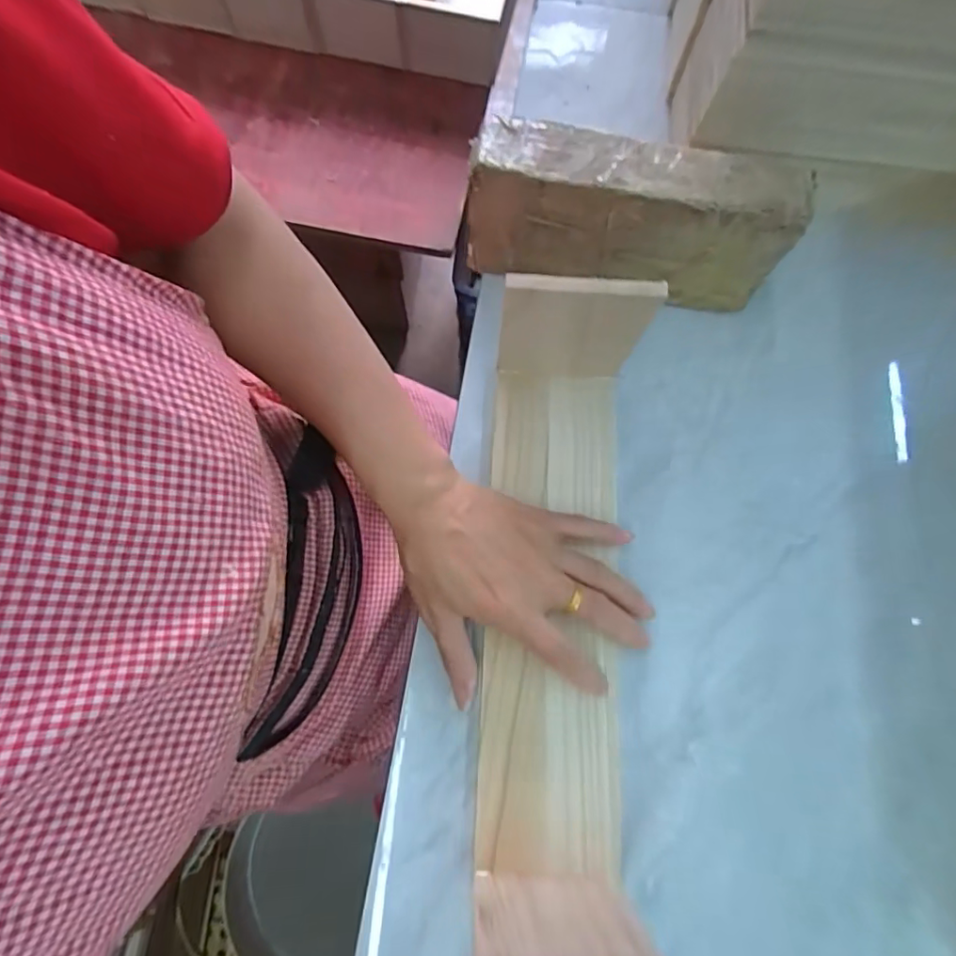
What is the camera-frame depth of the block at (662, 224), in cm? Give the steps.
Edge pixels: (470, 172), (807, 228)
Real size across the line of sight ~ 23.8 cm
Size in pixels = sqrt((807 - 470)**2 + (228 - 172)**2) = 342 px
Focal length ~ 540 px
Distance = focal length * real size / size in pixels = 540 * 23.8 / 342 = 37.6 cm
